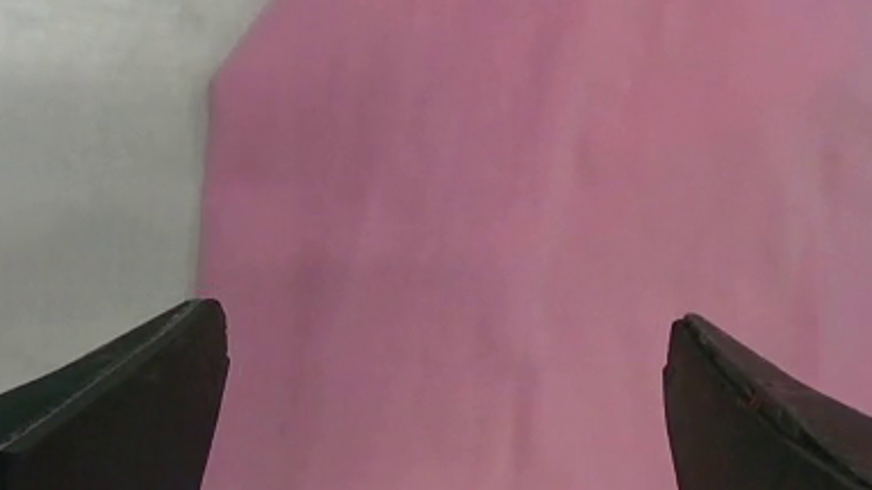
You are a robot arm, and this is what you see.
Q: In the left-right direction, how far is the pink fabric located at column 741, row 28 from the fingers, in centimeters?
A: 10.2 cm to the right.
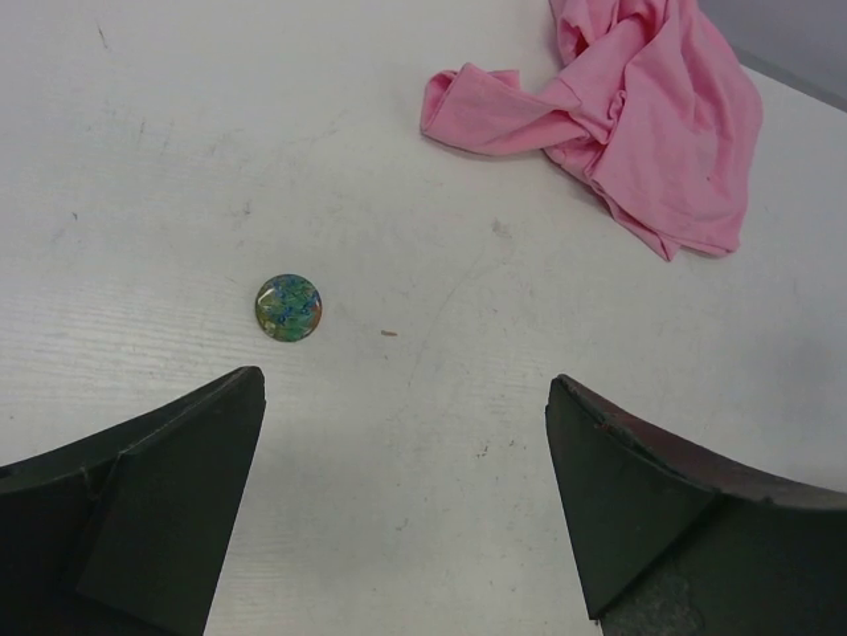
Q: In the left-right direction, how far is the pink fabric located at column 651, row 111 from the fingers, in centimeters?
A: 19.4 cm to the right.
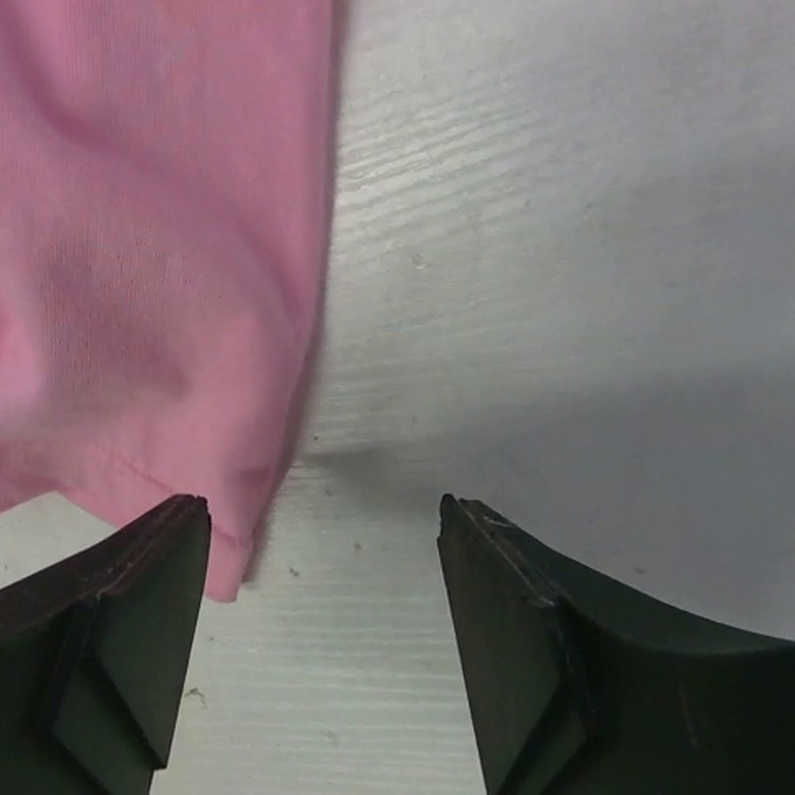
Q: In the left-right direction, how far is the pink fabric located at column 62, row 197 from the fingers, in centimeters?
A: 4.7 cm to the left.
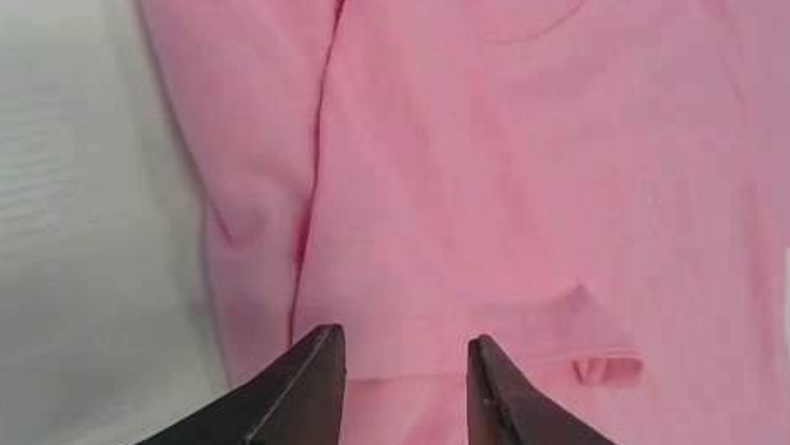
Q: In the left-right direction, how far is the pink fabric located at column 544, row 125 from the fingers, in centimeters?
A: 5.0 cm to the right.
